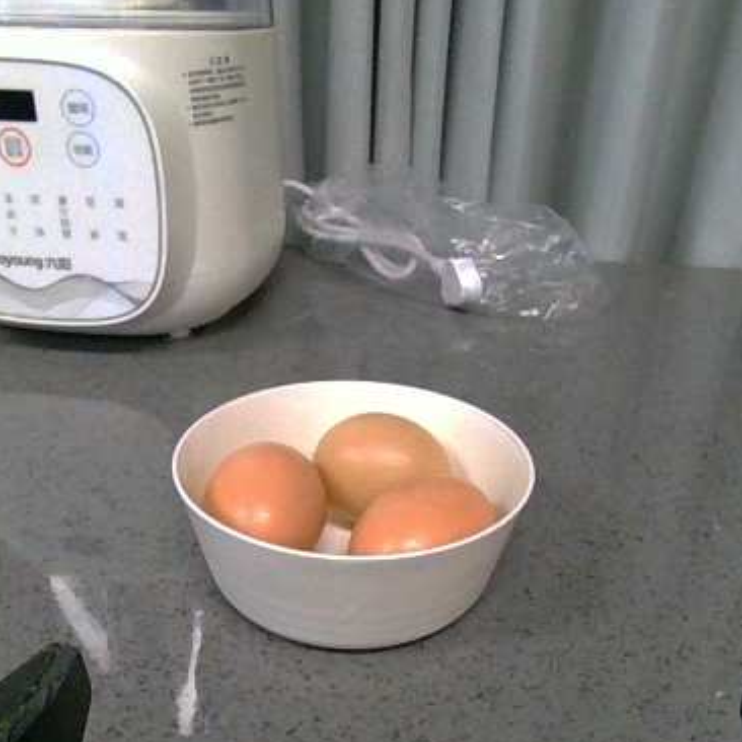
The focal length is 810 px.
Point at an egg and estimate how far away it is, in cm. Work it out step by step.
Position in the image: (268, 493)
Endpoints: (211, 472), (326, 511)
Apparent size = √((326 - 211)² + (511 - 472)²) = 121 px
Physical size ≈ 4.1 cm
Depth = focal length × physical size / apparent size = 810 × 4.1 / 121 = 27.4 cm
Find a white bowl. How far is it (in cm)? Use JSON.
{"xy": [355, 570], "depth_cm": 22.0}
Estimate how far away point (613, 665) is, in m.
0.249
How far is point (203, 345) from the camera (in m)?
0.486
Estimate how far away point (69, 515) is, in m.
0.320
